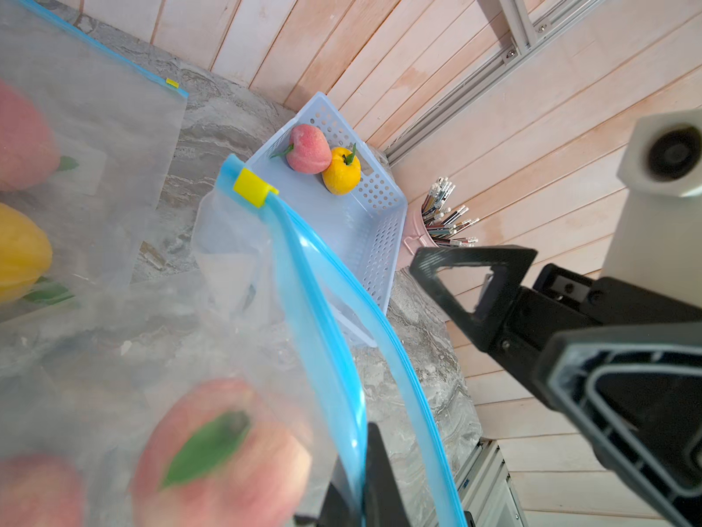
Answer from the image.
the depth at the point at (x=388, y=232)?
It's 53.9 cm away.
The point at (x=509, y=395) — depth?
The point at (x=509, y=395) sits about 62.9 cm away.
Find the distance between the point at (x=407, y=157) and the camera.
76.3 cm.
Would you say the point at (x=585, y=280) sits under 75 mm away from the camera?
No.
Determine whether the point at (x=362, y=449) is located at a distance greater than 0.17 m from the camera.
No.
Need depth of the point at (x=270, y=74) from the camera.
About 49.4 cm from the camera.
